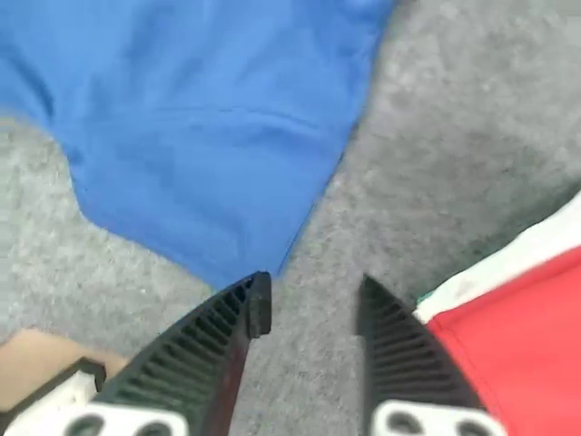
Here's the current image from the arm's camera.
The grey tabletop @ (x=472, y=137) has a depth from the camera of 22.4 cm.
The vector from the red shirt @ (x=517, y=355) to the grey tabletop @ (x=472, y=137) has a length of 11.3 cm.
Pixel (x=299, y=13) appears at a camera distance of 19.9 cm.
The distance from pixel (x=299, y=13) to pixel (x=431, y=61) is 7.1 cm.
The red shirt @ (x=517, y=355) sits 18.9 cm from the camera.
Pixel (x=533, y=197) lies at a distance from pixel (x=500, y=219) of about 2.2 cm.
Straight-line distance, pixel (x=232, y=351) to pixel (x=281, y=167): 13.3 cm.
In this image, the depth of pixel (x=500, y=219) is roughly 23.9 cm.
